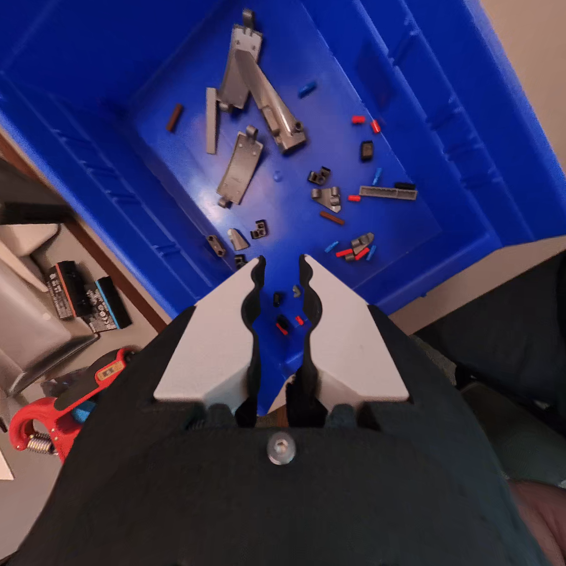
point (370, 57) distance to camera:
16.2 centimeters
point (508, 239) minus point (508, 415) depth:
-16.4 centimeters
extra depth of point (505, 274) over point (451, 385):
16.2 centimeters
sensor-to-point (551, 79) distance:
18.7 centimeters
